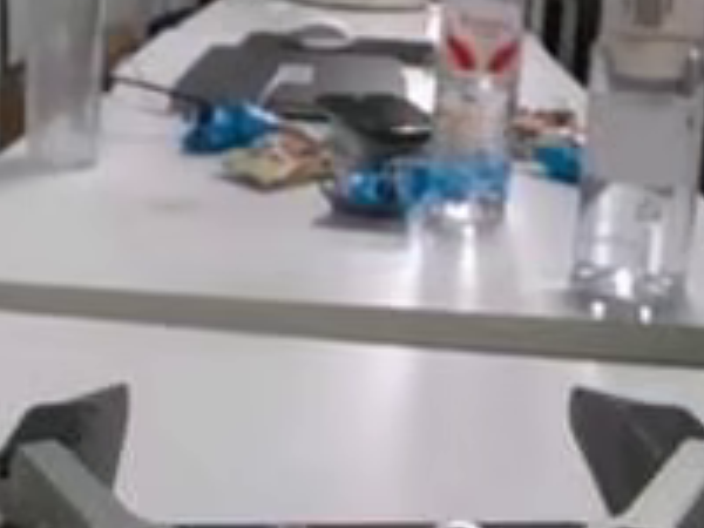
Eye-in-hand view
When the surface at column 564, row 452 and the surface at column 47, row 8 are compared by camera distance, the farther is the surface at column 47, row 8.
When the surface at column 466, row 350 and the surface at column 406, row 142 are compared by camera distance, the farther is the surface at column 406, row 142.
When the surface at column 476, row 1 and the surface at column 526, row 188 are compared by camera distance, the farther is the surface at column 526, row 188.
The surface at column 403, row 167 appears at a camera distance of 911 mm.
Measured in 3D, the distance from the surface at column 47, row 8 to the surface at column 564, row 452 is 576 mm.
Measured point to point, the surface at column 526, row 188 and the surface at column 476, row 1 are 191 mm apart.
